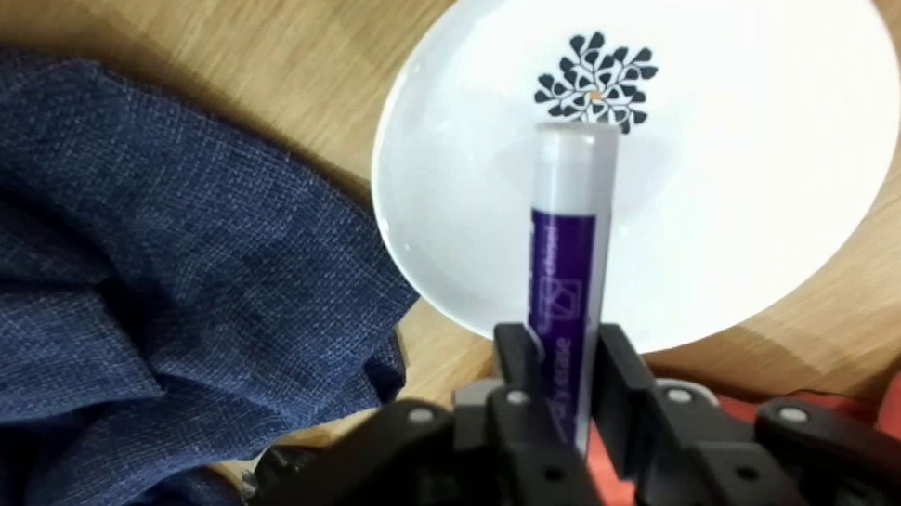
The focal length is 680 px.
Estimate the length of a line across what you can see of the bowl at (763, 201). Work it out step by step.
Real size ≈ 15.0 cm
Opposite edges: (372, 155), (893, 155)
Size in the image = 893 − 372 = 521 px
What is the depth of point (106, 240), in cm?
28.8
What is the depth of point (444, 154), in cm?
23.0
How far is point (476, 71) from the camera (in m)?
0.223
